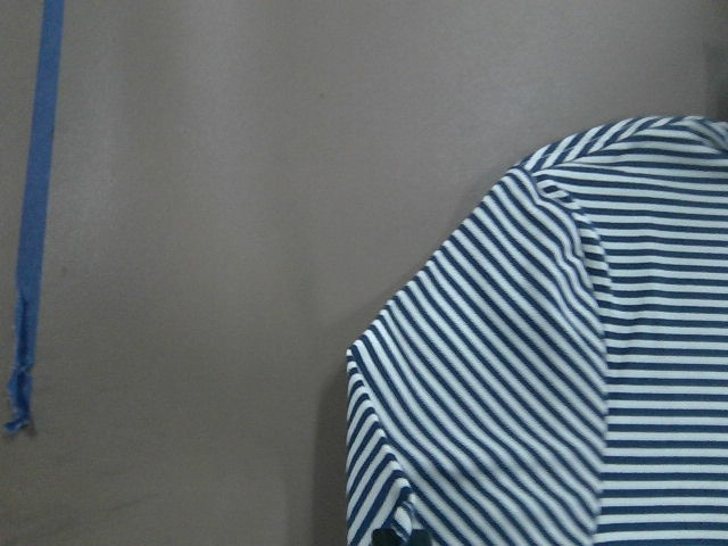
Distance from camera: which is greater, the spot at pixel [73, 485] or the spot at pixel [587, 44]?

spot at pixel [587, 44]

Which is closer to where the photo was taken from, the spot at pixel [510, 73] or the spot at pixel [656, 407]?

spot at pixel [656, 407]

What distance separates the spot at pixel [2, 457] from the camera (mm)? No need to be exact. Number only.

196

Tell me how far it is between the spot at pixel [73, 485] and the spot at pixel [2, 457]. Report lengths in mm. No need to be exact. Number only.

28

